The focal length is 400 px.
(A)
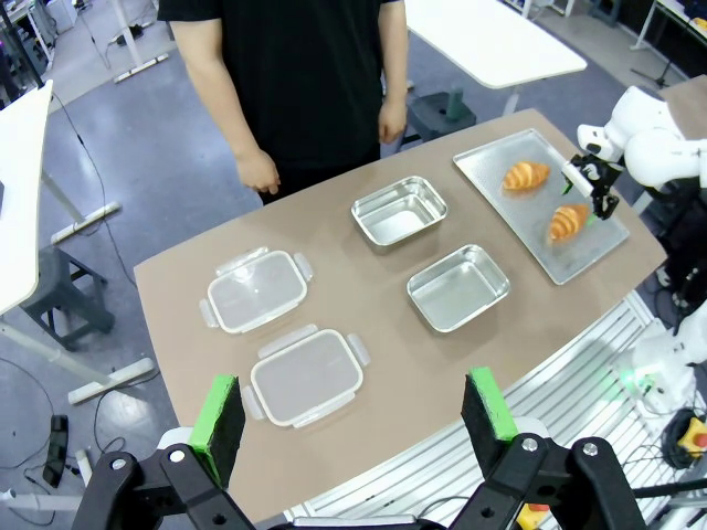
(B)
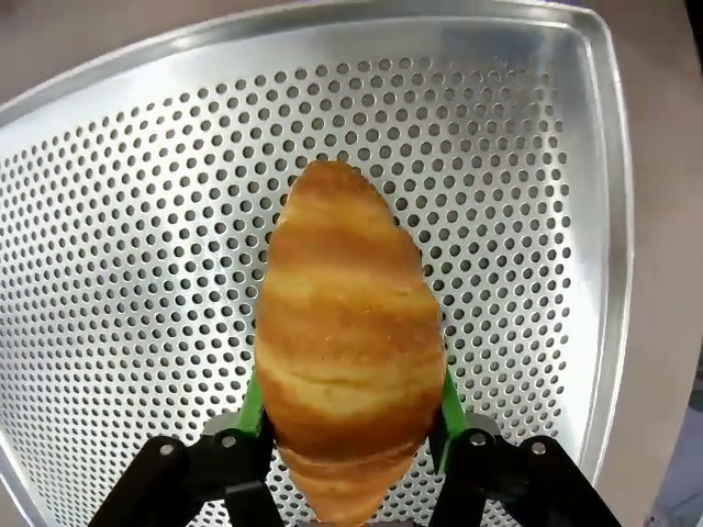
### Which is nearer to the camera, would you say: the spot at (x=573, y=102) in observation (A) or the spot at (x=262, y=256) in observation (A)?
spot at (x=262, y=256) in observation (A)

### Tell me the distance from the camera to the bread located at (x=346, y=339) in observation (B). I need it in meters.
0.104

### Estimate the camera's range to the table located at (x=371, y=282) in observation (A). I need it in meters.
0.801

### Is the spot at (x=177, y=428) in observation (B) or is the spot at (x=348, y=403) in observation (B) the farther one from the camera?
spot at (x=177, y=428) in observation (B)

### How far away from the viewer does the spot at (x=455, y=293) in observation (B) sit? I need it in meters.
0.163

